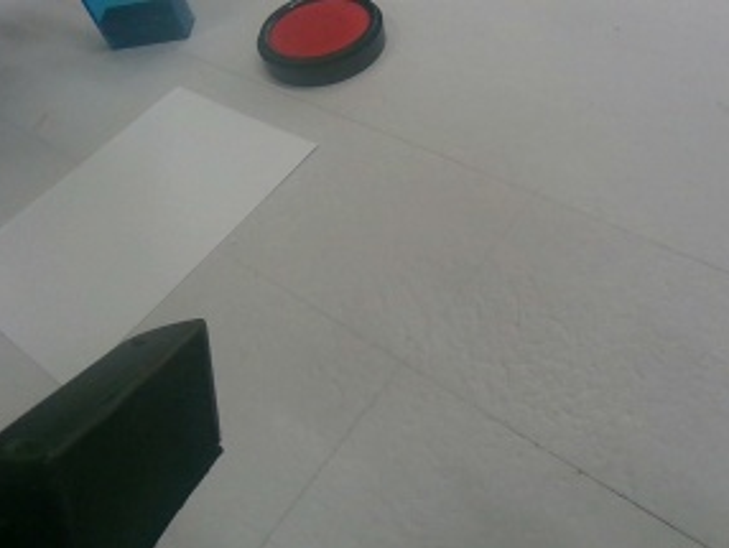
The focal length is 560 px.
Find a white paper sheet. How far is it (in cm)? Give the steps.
Position in the image: (75, 271)
Edge pixels: (2, 330), (261, 123)
Size in pixels = sqrt((261 - 2)**2 + (330 - 123)**2) = 332 px
True size ~ 14.6 cm
Distance = focal length * true size / size in pixels = 560 * 14.6 / 332 = 24.6 cm
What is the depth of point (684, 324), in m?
0.190
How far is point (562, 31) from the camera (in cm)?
28.7
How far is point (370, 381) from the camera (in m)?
0.194
